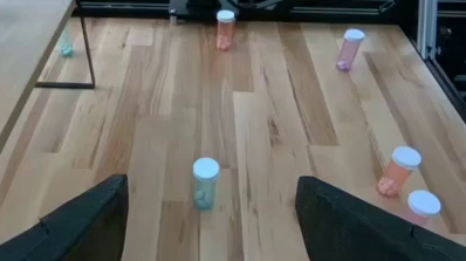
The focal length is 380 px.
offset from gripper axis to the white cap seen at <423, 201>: 8.3 inches right, 5.1 inches down
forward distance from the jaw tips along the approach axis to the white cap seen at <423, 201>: 8.3 inches
